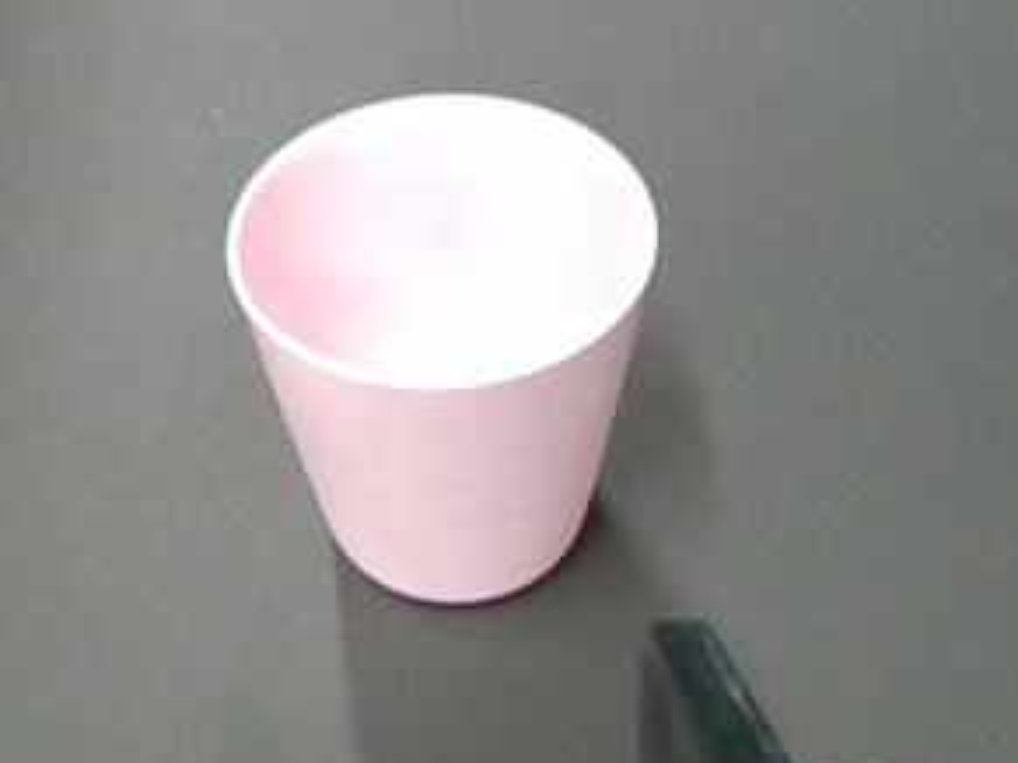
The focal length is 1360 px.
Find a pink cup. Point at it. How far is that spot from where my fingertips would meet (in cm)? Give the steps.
Where the fingertips would meet: pixel (262, 720), depth ≈ 16.4 cm
Pink cup: pixel (442, 253), depth ≈ 28.3 cm
Forward = object depth - fingertip depth = 28.3 - 16.4 = 11.9 cm
Right of the fingertips ≈ 3.0 cm
Down from the fingertips ≈ -5.3 cm
Straight-line distance = √(forward² + right² + down²) = √(11.9² + 3.0² + (-5.3)²) = 13.4 cm
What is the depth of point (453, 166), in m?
0.274
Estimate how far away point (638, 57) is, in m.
0.409
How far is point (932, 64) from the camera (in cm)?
39.4
